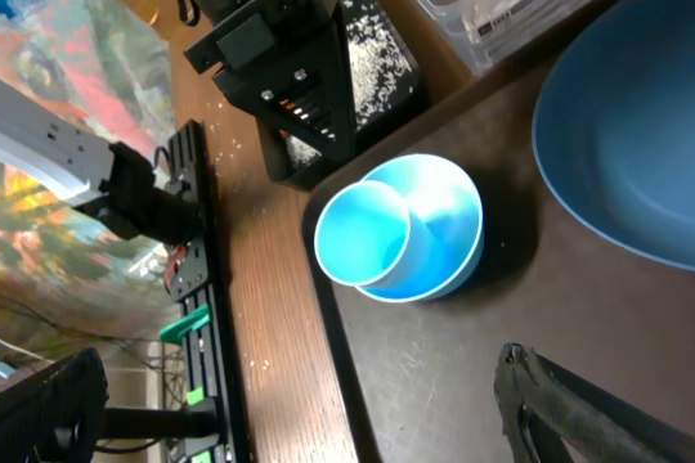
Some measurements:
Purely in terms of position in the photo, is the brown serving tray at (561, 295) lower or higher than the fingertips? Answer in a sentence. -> In the photo, the brown serving tray at (561, 295) appears higher than the fingertips.
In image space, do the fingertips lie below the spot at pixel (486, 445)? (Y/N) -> N.
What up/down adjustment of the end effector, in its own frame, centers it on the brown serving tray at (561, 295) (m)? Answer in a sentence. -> For the arm to point straight at the brown serving tray at (561, 295), its up/down shift in the tool frame is 0.084 m down.
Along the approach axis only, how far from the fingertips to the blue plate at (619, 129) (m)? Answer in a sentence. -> The approach-axis offset between the TCP and the blue plate at (619, 129) is 0.219 m.
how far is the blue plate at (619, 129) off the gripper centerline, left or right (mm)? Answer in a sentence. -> The side-to-side move that centers the gripper on the blue plate at (619, 129) is 226 mm to the right.
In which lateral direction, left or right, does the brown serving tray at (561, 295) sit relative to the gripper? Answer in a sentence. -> Relative to the end effector, the brown serving tray at (561, 295) falls on the right.
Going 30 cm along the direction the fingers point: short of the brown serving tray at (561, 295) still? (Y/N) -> N
